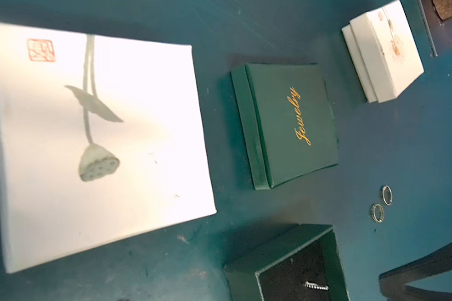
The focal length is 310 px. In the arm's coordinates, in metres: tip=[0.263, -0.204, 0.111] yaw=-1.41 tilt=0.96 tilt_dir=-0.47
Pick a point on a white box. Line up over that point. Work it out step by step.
White box: at (92, 140)
Spot straight below the gripper: (143, 256)
Gap right in the picture ≈ -0.040 m
Gap up in the picture ≈ 0.049 m
Picture right, in the arm's axes = (cos(yaw), sin(yaw)) = (cos(-1.41), sin(-1.41)) = (0.160, -0.987)
Picture up, in the arm's axes = (-sin(yaw), cos(yaw)) = (0.987, 0.160)
Move = gap right · picture right + gap up · picture up = -0.040 · (0.160, -0.987) + 0.049 · (0.987, 0.160) = (0.042, 0.047) m
Target = tip + move = (0.263, -0.204) + (0.042, 0.047) = (0.305, -0.157) m
Distance to move = √(0.042² + 0.047²) = 0.063 m
Already lined up (within 0.02 m)? 0.063 ≥ 0.02, so no
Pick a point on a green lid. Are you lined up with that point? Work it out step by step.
Green lid: at (290, 120)
Spot straight below the gripper: (143, 256)
Gap right in the picture ≈ 0.090 m
Gap up in the picture ≈ 0.082 m
Picture right, in the arm's axes = (cos(yaw), sin(yaw)) = (cos(-1.41), sin(-1.41)) = (0.160, -0.987)
Picture up, in the arm's axes = (-sin(yaw), cos(yaw)) = (0.987, 0.160)
Move = gap right · picture right + gap up · picture up = 0.090 · (0.160, -0.987) + 0.082 · (0.987, 0.160) = (0.095, -0.076) m
Target = tip + move = (0.263, -0.204) + (0.095, -0.076) = (0.358, -0.280) m
Distance to move = √(0.095² + (-0.076)²) = 0.122 m
Lined up (within 0.02 m)? 0.122 ≥ 0.02, so no
